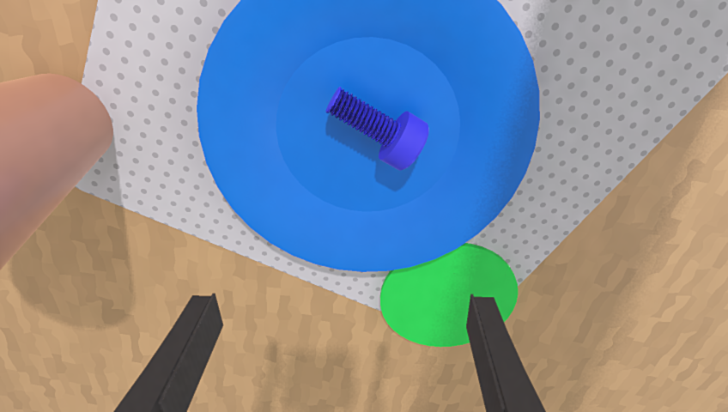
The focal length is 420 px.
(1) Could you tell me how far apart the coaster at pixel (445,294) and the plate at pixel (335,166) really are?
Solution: 13.2 cm
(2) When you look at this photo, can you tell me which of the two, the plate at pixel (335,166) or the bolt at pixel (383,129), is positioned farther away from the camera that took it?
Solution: The plate
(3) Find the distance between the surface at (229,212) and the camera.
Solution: 28.3 cm
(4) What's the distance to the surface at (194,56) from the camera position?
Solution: 23.1 cm
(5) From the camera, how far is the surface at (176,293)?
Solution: 32.3 cm
